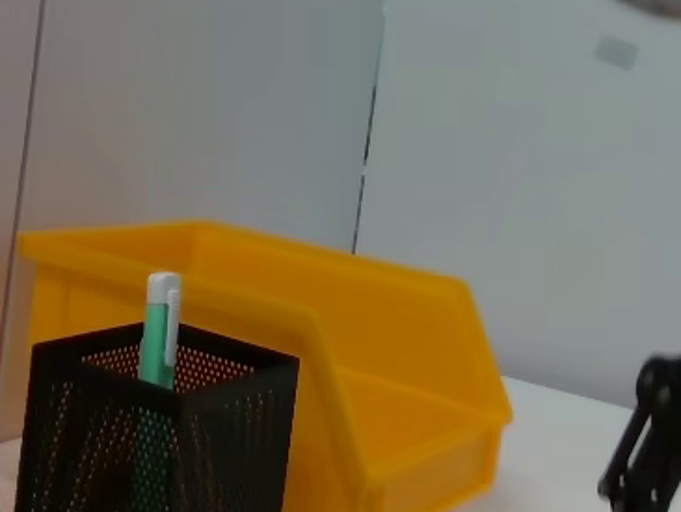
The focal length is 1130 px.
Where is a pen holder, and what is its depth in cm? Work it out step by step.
Position in the image: (129, 460)
Edges: (25, 431), (289, 442)
Size in the image = sqrt((289 - 25)^2 + (442 - 431)^2) = 264 px
Physical size: about 9.6 cm
Distance = focal length * physical size / size in the image = 1130 * 9.6 / 264 = 41.1 cm
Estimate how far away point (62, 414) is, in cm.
40.1
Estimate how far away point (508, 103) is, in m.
0.90
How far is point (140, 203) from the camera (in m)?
0.68
